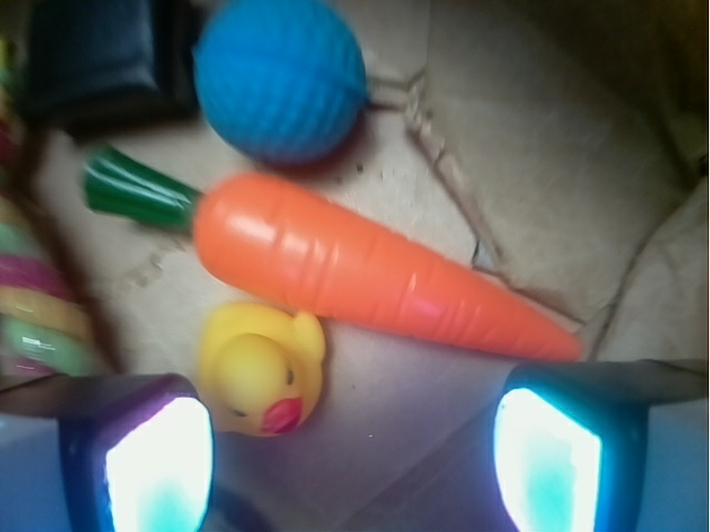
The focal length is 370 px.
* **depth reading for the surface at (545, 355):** 8.4cm
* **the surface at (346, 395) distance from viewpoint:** 9.5cm
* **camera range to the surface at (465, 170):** 9.9cm
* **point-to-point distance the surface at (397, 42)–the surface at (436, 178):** 4.3cm
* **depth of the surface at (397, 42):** 10.4cm
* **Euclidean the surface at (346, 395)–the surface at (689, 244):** 9.1cm
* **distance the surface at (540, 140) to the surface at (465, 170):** 2.2cm
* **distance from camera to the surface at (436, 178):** 10.1cm
